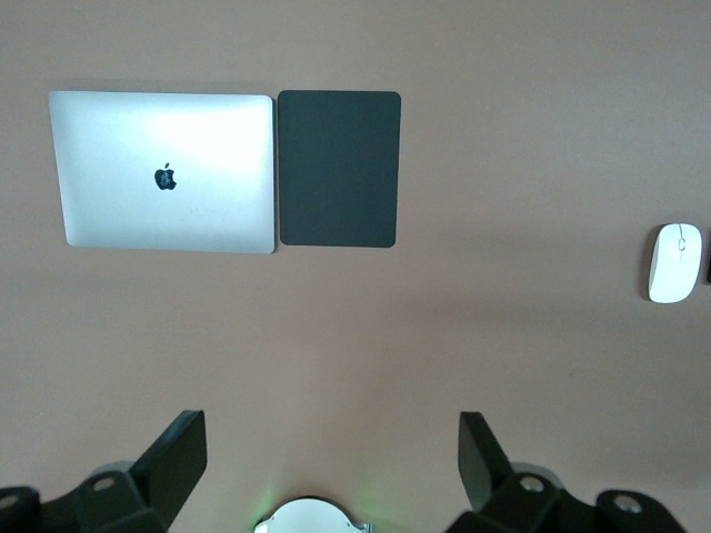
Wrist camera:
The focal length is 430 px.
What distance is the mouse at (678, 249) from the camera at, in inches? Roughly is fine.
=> Estimated at 23 inches.
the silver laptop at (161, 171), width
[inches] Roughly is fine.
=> Roughly 8 inches.
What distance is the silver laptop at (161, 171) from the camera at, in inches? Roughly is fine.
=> Depth: 23 inches.
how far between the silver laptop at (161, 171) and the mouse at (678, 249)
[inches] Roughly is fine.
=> Roughly 28 inches.
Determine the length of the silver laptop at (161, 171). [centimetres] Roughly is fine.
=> That's around 30 centimetres.
